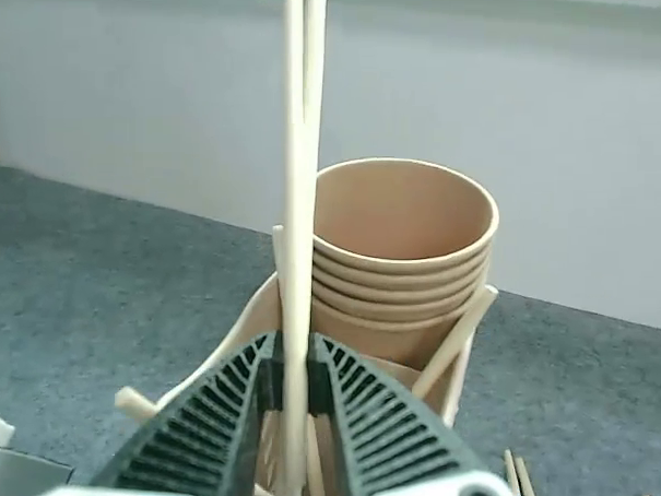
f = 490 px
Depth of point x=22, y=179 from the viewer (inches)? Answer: 23.0 inches
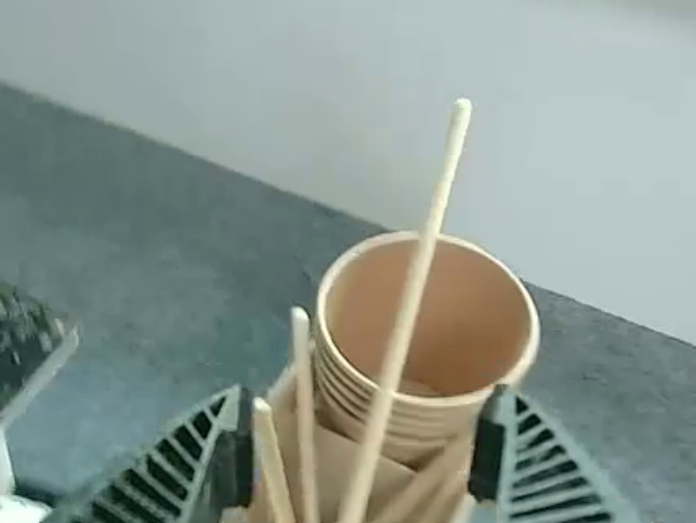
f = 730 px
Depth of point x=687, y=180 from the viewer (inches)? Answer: 17.4 inches
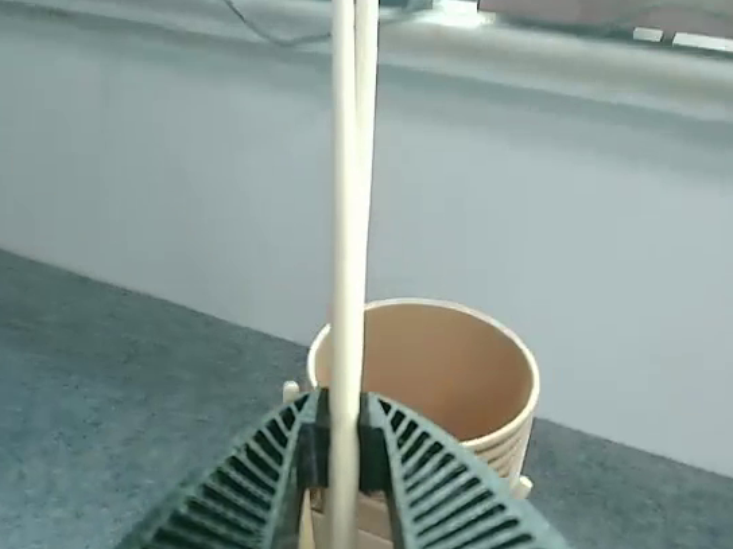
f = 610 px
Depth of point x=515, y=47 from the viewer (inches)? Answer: 13.8 inches
